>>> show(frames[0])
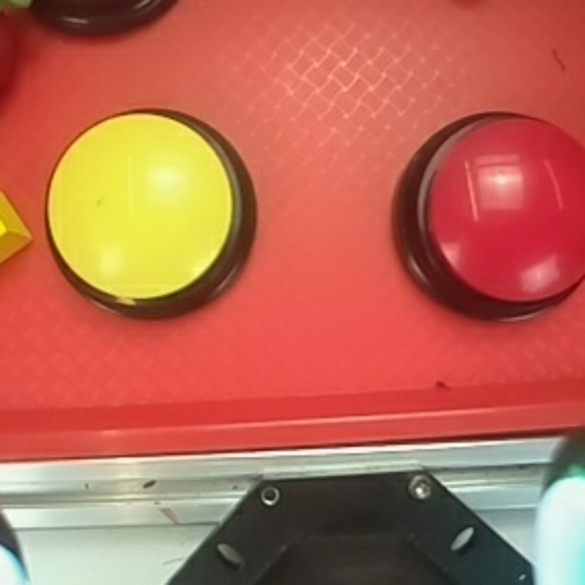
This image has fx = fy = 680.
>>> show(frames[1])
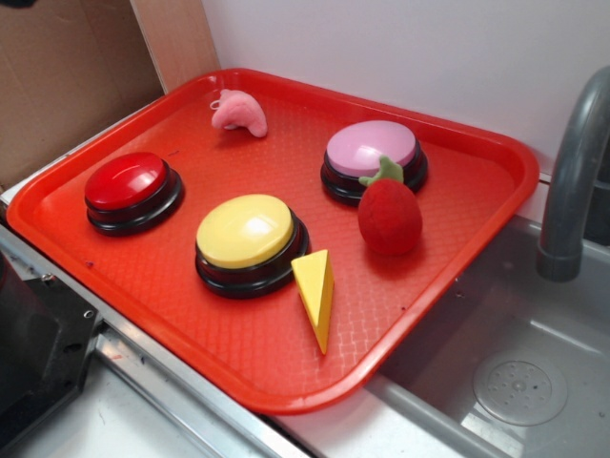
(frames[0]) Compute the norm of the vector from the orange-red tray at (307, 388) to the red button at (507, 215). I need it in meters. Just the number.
0.107

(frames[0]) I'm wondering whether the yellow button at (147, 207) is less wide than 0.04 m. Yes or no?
No.

